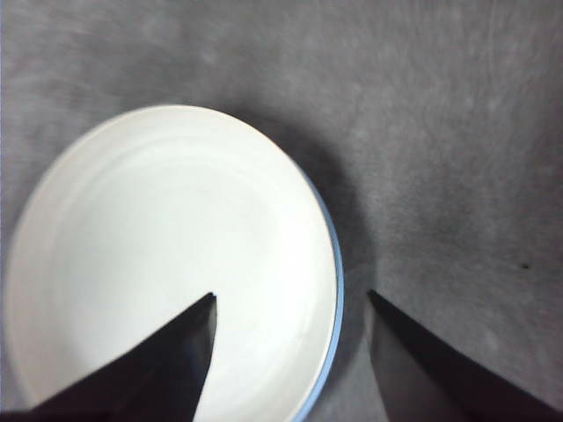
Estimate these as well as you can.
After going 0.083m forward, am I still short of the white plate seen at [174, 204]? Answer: Yep.
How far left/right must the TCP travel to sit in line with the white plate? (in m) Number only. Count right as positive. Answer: -0.07
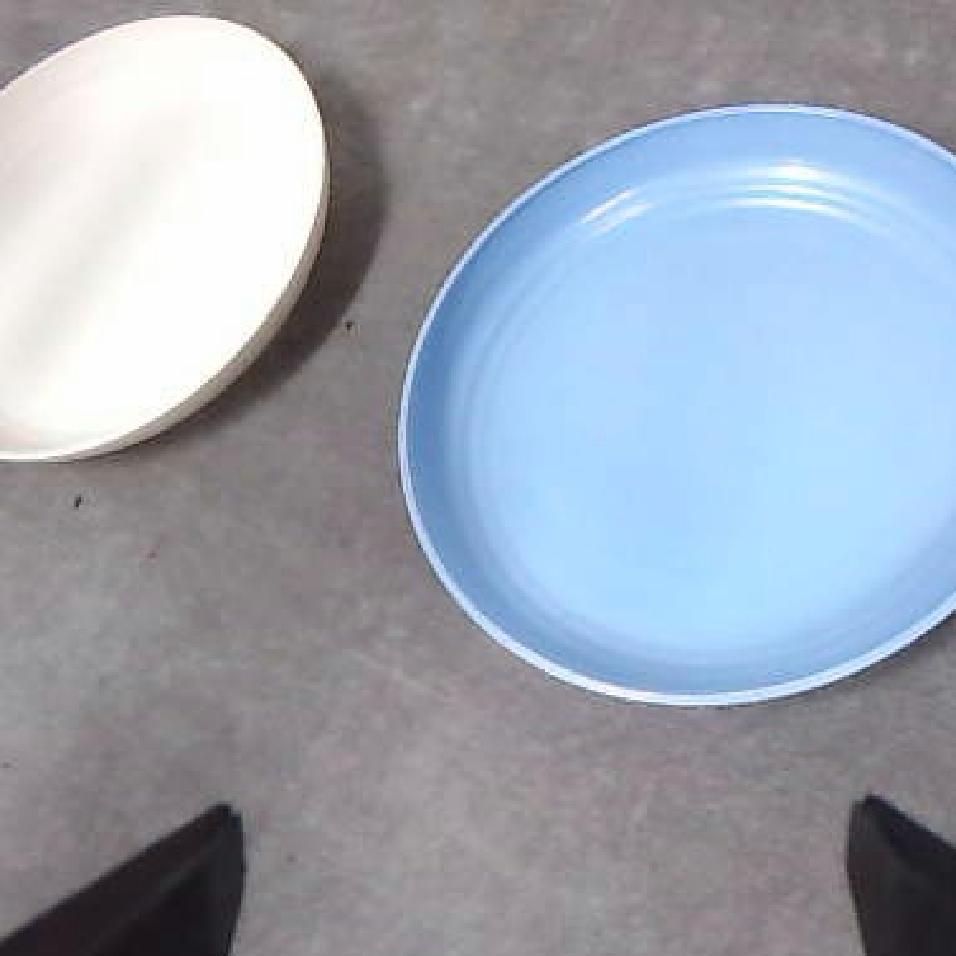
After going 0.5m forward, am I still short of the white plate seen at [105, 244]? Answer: Nope.
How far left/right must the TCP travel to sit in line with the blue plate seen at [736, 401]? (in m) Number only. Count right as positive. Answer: 0.06
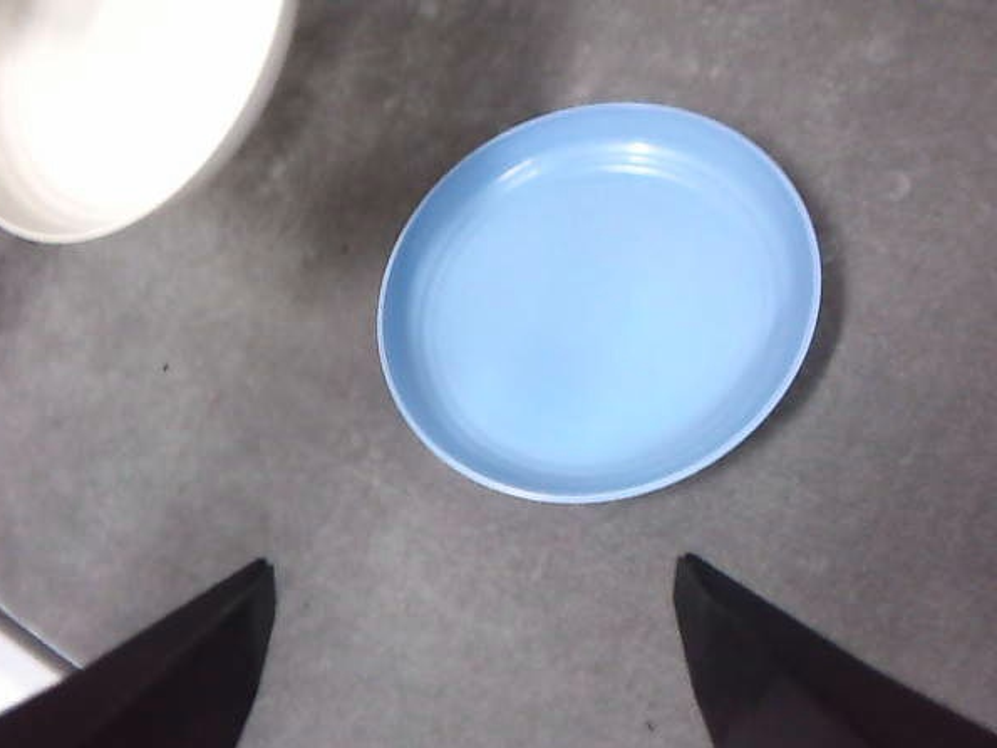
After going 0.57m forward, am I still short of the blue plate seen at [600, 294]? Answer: Nope.
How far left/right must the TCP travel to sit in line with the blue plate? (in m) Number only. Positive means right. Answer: 0.06
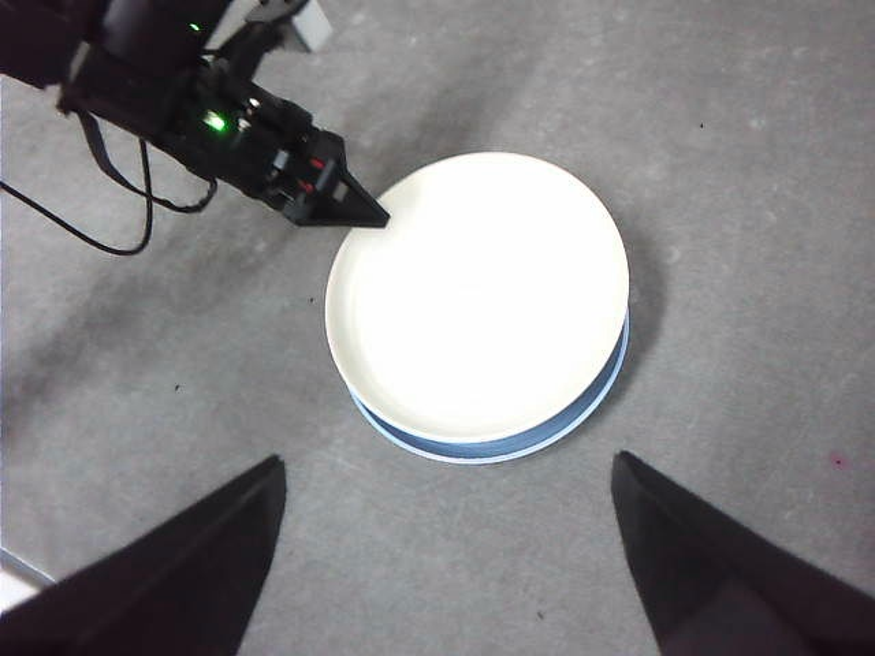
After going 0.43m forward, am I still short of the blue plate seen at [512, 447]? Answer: Nope.
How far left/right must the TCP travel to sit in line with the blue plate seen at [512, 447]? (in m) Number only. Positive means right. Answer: 0.04
